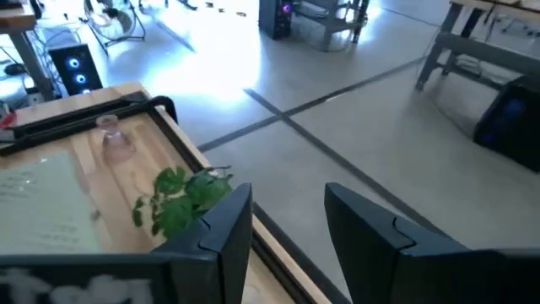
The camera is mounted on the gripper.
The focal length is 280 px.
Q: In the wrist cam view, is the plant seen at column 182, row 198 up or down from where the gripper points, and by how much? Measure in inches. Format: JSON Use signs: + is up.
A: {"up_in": -5.5}
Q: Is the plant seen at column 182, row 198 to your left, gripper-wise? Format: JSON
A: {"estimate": true}
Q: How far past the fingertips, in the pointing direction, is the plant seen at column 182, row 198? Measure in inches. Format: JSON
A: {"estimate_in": 9.5}
